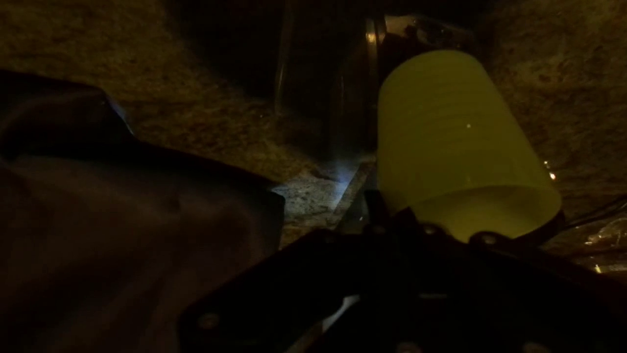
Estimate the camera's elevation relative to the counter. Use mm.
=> ~243 mm.
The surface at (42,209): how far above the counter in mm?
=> ~71 mm.
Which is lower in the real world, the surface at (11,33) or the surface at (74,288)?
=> The surface at (11,33).
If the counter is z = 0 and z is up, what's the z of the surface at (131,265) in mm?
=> ~93 mm.
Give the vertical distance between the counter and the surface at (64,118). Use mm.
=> ~29 mm.
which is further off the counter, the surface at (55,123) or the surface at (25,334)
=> The surface at (25,334).
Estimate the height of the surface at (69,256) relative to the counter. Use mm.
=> ~96 mm.
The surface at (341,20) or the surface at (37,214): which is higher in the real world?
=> The surface at (37,214).
